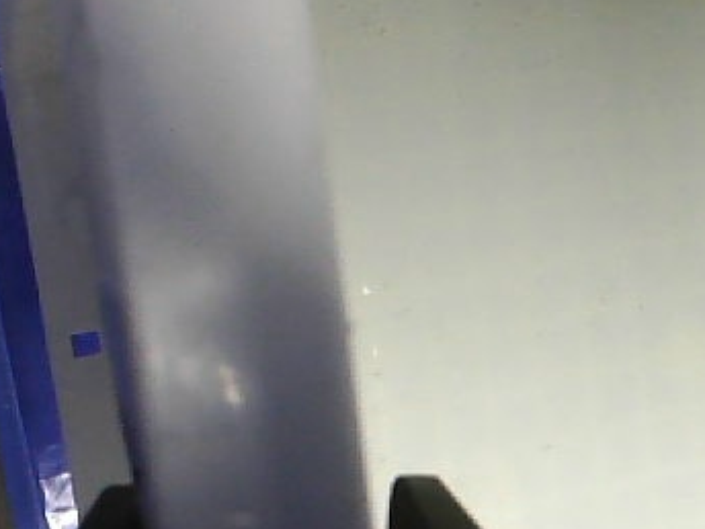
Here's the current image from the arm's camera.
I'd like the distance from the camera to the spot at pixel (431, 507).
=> About 10.8 centimeters.
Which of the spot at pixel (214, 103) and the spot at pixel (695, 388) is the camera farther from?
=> The spot at pixel (695, 388).
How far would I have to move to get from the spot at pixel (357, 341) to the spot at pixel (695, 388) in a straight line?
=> approx 11.0 centimeters
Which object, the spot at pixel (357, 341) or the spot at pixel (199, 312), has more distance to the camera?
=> The spot at pixel (357, 341), I'd say.
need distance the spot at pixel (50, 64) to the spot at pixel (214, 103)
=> Approximately 1.5 centimeters.
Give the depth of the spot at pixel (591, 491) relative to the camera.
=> Somewhere near 30.4 centimeters.
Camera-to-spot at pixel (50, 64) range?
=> 8.6 centimeters from the camera.
